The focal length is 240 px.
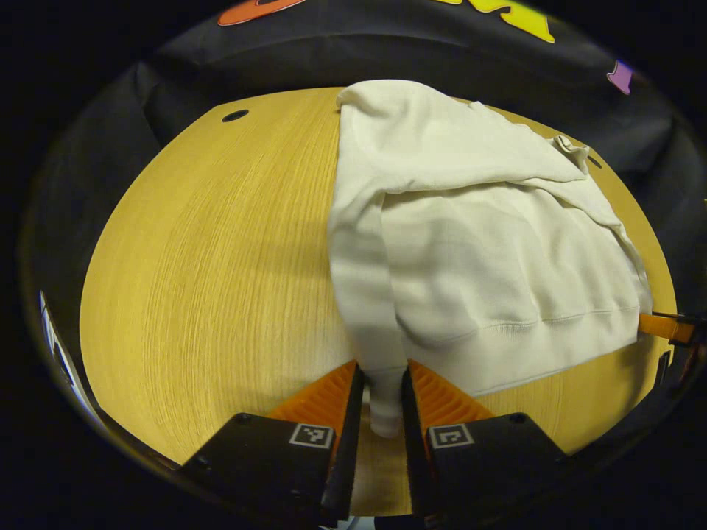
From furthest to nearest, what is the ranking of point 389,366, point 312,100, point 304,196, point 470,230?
point 312,100 > point 304,196 > point 470,230 > point 389,366

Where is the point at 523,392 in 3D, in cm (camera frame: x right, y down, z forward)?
(11.4, 10.3, 10.9)

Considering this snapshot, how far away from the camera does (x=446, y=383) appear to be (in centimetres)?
9.7

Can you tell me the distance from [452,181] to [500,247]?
7.8 cm

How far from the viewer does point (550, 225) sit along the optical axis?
0.551 feet

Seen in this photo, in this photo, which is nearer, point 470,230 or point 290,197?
point 470,230

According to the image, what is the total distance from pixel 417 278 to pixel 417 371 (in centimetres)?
6.7

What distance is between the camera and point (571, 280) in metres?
0.14

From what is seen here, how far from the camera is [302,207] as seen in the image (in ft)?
0.62

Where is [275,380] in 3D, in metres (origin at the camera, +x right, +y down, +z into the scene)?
(-0.052, 0.082, 0.127)

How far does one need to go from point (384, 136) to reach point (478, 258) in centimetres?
17.8

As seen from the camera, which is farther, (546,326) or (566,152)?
(566,152)

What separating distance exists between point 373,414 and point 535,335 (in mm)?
125

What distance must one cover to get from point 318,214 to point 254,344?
0.395ft

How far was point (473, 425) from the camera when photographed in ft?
0.18

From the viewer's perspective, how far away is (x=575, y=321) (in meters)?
0.12

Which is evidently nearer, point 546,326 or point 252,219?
point 546,326

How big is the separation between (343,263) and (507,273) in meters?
0.12

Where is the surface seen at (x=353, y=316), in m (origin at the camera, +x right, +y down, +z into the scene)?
(-0.001, 0.035, 0.139)

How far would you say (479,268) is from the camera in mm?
144

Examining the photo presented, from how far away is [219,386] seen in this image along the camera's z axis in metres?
0.12

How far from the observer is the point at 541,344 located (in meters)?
0.12

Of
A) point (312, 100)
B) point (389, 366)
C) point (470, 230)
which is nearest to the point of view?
point (389, 366)
